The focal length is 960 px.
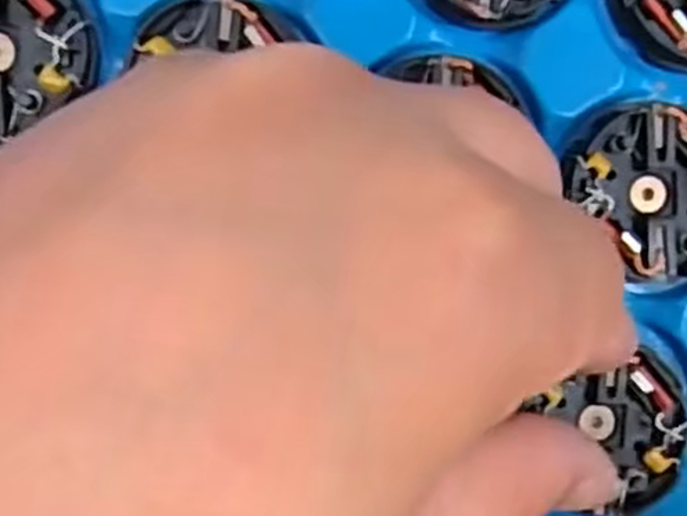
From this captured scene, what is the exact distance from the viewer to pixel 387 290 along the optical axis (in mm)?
85

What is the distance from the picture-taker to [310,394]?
0.273 feet

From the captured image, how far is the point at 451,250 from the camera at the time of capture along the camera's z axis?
8.7 cm

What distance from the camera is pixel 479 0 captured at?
0.163 metres

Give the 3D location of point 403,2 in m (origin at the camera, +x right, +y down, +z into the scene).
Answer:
(0.010, -0.044, 0.167)

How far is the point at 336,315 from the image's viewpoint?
84 mm

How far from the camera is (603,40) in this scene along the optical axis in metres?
0.169

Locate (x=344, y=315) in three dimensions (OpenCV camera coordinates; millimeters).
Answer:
(0, 5, 84)

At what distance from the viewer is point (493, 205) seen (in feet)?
0.295

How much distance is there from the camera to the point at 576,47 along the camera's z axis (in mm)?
168

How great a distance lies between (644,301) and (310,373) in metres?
0.105

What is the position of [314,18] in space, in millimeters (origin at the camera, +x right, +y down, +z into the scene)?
(-5, -41, 165)

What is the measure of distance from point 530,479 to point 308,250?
0.071 meters

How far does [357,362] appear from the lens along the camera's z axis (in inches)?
3.30

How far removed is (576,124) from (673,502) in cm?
7.1

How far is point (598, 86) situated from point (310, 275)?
0.102 meters
